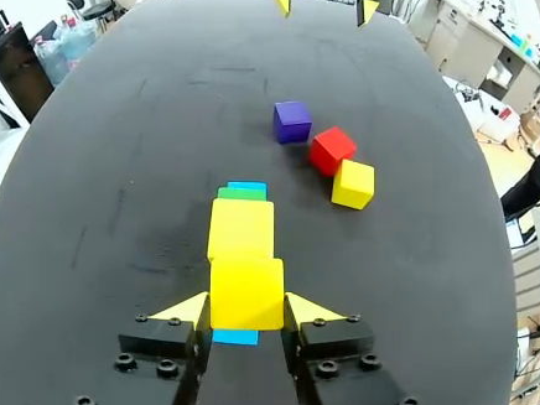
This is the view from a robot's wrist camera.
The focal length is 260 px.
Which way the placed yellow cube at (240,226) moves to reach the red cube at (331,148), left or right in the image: right.
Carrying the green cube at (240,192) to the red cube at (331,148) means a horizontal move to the right in the frame.
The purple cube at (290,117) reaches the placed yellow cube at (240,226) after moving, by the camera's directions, 0.045 meters to the left, 0.091 meters down and 0.116 meters back.
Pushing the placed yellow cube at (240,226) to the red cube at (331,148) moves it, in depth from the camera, farther
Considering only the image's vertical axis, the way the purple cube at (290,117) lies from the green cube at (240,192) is up.
